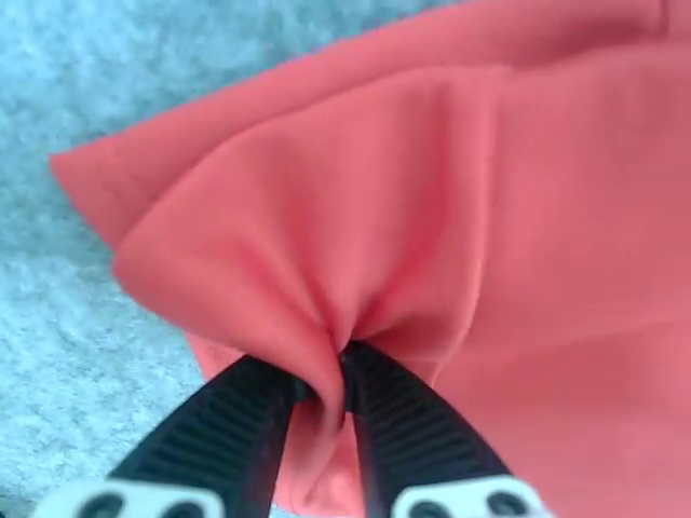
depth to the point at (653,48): 7.2 centimeters
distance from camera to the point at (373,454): 8.8 centimeters
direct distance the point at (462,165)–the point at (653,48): 3.2 centimeters
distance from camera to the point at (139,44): 7.9 centimeters
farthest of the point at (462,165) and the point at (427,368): the point at (427,368)
